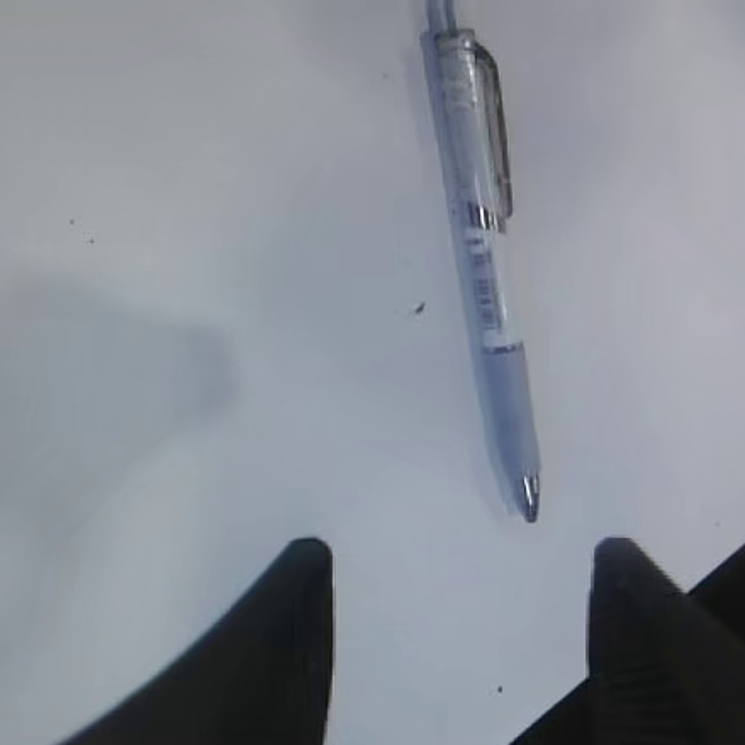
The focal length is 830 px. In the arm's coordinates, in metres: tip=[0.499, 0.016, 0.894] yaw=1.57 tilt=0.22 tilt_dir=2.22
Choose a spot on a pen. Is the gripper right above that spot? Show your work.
Pen: pixel (482, 274)
Spot straight below the gripper: (385, 393)
Error right in the picture ~ 0.027 m
Error up in the picture ~ 0.035 m
Picture right, in the arm's axes = (cos(yaw), sin(yaw)) = (cos(1.57), sin(1.57)) = (0.001, 1.000)
Picture up, in the arm's axes = (-sin(yaw), cos(yaw)) = (-1.000, 0.001)
Move = error right * picture right + error up * picture up = 0.027 * (0.001, 1.000) + 0.035 * (-1.000, 0.001) = (-0.035, 0.027) m
Target = tip + move = (0.499, 0.016) + (-0.035, 0.027) = (0.464, 0.043) m
Distance to move = sqrt((-0.035)**2 + 0.027**2) = 0.044 m
Lined up (within 0.02 m)? 0.044 >= 0.02, so no
